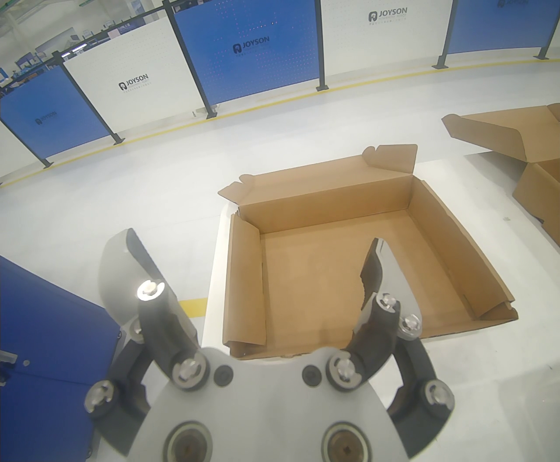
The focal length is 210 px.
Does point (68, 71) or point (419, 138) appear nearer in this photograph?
point (419, 138)

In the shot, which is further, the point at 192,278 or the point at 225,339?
the point at 192,278

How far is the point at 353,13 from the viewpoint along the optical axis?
1.93 m

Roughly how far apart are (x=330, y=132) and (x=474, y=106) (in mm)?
1284

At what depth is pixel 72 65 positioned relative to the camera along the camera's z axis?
2.06m

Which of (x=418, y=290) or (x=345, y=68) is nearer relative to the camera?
(x=418, y=290)

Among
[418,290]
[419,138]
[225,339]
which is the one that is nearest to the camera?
[225,339]

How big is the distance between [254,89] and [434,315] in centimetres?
291.2

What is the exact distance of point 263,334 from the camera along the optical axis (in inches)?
10.95

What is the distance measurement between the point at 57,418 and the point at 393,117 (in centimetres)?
286.8

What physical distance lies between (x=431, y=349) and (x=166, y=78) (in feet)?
10.27

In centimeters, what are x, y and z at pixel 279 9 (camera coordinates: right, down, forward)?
(8.1, -213.3, 187.6)

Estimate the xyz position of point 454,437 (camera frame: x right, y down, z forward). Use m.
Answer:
(0.192, 0.215, 0.190)

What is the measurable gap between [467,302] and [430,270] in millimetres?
60

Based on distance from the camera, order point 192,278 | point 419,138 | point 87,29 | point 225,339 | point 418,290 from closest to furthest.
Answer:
point 225,339
point 418,290
point 192,278
point 419,138
point 87,29

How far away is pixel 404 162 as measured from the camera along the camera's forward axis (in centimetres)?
37.7

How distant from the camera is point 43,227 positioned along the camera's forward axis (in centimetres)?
199.2

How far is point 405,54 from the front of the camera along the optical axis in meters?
2.22

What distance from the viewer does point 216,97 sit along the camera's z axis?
2.54 metres

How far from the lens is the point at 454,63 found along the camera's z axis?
224.9cm

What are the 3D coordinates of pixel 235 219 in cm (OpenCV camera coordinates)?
(-6.1, -2.1, 36.1)

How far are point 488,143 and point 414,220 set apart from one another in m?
0.25

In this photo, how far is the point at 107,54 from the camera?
2031 millimetres
